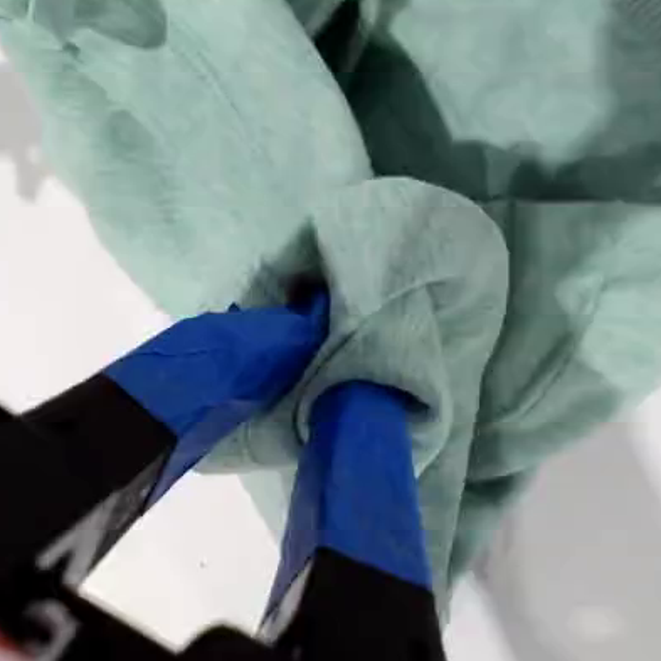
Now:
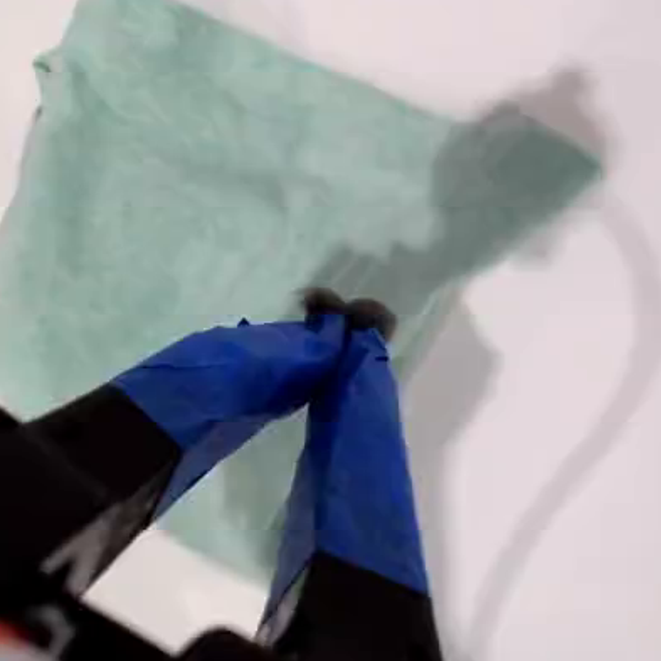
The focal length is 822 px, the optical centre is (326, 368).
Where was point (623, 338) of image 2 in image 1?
out of view
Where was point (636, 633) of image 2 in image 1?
out of view
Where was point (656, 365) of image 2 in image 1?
out of view
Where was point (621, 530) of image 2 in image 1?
out of view
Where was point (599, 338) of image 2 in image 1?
out of view
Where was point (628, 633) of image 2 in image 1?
out of view
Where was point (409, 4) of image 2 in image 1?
out of view
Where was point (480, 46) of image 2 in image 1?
out of view
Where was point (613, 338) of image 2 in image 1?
out of view
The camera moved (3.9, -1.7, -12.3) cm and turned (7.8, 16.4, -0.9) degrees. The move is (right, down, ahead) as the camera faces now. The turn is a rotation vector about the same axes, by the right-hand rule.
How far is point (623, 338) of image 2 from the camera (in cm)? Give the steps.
Match in image 1: out of view, so can't triangulate
Depth: about 27.3 cm
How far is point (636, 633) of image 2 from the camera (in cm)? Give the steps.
Match in image 1: out of view, so can't triangulate
Depth: about 29.3 cm
